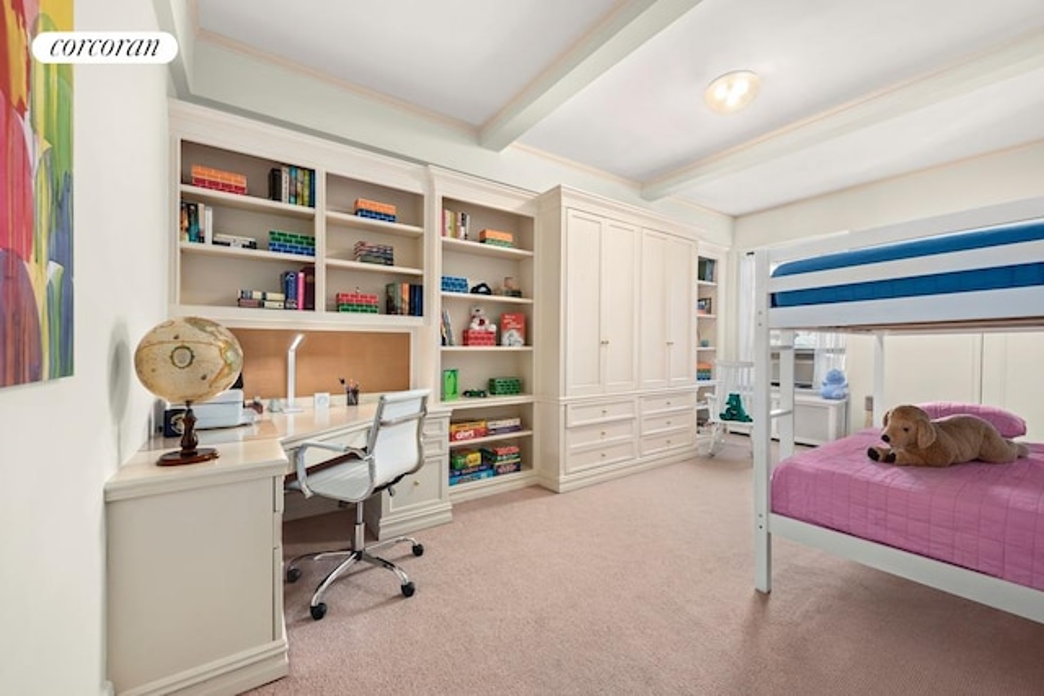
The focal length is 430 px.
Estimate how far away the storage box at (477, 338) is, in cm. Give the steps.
Edges: (462, 337), (496, 338)
True size ≈ 26.4 cm
Apparent size = √((496 - 462)² + (338 - 337)²) = 34 px
Distance = focal length · true size / apparent size = 430 · 26.4 / 34 = 333.9 cm
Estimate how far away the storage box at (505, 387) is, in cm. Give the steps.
Edges: (487, 385), (522, 385)
True size ≈ 28.6 cm
Apparent size = 522 - 487 = 35 px
Distance = focal length · true size / apparent size = 430 · 28.6 / 35 = 351.4 cm
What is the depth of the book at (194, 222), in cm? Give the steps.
Edges: (193, 202), (194, 242)
True size ≈ 20.9 cm
Apparent size = √((194 - 193)² + (242 - 202)²) = 40 px
Distance = focal length · true size / apparent size = 430 · 20.9 / 40 = 224.7 cm
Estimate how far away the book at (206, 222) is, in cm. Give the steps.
Edges: (206, 205), (206, 244)
True size ≈ 20.4 cm
Apparent size = 244 - 205 = 39 px
Distance = focal length · true size / apparent size = 430 · 20.4 / 39 = 224.9 cm
